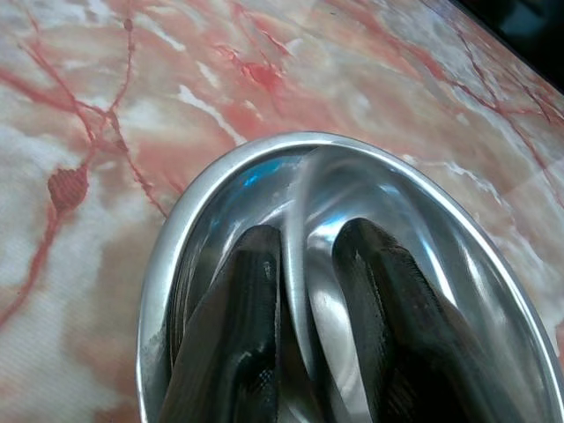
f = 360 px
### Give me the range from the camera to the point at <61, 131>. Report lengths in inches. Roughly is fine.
6

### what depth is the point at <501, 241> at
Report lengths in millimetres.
274

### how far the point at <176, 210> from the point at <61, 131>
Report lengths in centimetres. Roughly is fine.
8

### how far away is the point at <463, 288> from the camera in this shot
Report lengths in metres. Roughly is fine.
0.16

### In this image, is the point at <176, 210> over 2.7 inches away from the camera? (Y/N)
Y

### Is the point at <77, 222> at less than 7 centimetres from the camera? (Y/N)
N

